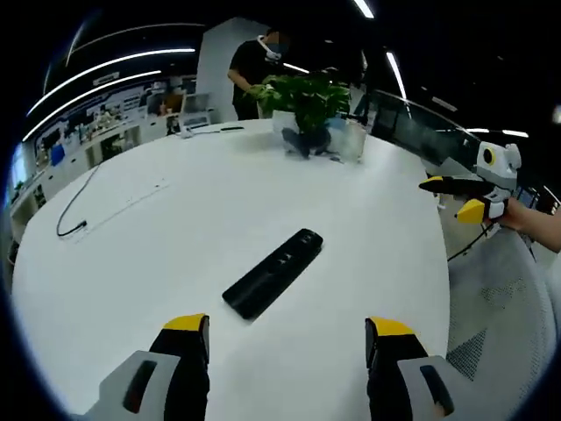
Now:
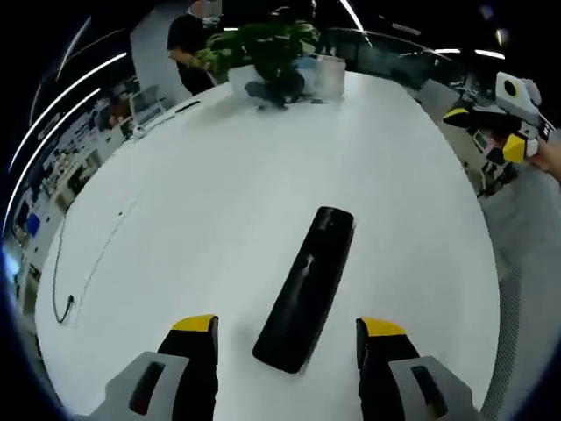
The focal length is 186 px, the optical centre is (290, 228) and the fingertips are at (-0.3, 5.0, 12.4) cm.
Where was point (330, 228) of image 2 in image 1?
[308, 242]
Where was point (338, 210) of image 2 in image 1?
[314, 232]
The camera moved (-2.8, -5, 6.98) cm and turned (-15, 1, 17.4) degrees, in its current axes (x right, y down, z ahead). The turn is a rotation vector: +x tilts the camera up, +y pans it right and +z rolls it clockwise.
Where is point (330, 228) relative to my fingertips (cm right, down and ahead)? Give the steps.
In image 1: (308, 242)
Lens distortion: small
Without the rotation = (308, 242) rotated by (15, -1, -17.4) degrees = (301, 188)
Parallax in y = 188 - 228 = -40 px
Pixels from centre = 188 - 228 = -40 px
Depth = (focal length · move down - pixels from centre · move ahead) / parallax = (186 · (-5) - (-40) · 6.98) / (-40) = (-930 - (-279.2)) / (-40) = -650.8 / (-40) = 16.3 cm
Right of the camera = (x - centre x) · depth / focal length = (330 - 290) · 16.3 / 186 = 3.5 cm
Down from the camera = (y - centre y) · depth / focal length = (228 - 228) · 16.3 / 186 = 0.0 cm
From the fingertips = (right, down, depth) - fingertips = (3.5, 0.0, 16.3) - (-0.3, 5.0, 12.4) = (3.8, -5.0, 3.9) cm
Between the fingers? no
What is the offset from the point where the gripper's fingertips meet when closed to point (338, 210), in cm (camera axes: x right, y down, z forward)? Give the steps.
In image 1: (314, 232)
Lens distortion: small
Without the rotation = (314, 232) rotated by (15, -1, -17.4) degrees = (304, 176)
Parallax in x = 304 - 338 = -34 px
Pixels from centre = 304 - 290 = 14 px
Depth = (focal length · move right - pixels from centre · move ahead) / parallax = (186 · (-2.8) - 14 · 6.98) / (-34) = (-520.8 - 97.72) / (-34) = -618.52 / (-34) = 18.2 cm
Right of the camera = (x - centre x) · depth / focal length = (338 - 290) · 18.2 / 186 = 4.7 cm
Down from the camera = (y - centre y) · depth / focal length = (210 - 228) · 18.2 / 186 = -1.8 cm
From the fingertips = (right, down, depth) - fingertips = (4.7, -1.8, 18.2) - (-0.3, 5.0, 12.4) = (5.0, -6.8, 5.8) cm
Between the fingers? no
